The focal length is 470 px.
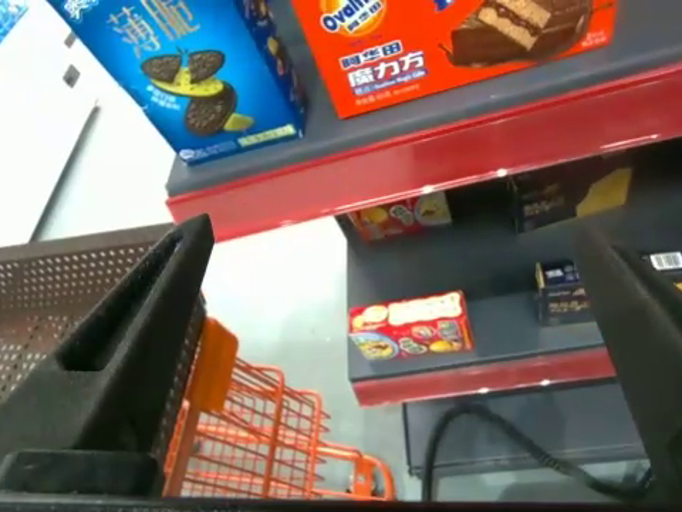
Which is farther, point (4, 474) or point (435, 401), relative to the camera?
point (435, 401)

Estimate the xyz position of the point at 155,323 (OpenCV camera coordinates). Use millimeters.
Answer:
(-37, 14, 97)

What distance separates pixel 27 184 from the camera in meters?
2.179

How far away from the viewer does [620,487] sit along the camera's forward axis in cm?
93.2

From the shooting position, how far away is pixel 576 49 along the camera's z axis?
11.08 inches

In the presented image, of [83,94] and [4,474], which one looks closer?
[4,474]

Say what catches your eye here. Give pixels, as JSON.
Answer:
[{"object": "orange wire cart", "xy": [273, 425]}]

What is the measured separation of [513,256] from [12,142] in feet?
7.357

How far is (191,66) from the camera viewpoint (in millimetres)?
282

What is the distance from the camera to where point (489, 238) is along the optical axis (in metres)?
0.741

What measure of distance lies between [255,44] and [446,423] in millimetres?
944

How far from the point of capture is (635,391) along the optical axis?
0.316 ft

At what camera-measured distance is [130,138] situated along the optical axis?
228.9cm

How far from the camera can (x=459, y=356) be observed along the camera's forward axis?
65.0 centimetres

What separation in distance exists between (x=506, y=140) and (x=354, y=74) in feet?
0.327

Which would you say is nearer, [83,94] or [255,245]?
[255,245]

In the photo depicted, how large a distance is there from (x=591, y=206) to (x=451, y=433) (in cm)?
58.3

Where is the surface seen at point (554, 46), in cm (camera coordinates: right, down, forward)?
(12.8, -12.4, 28.0)
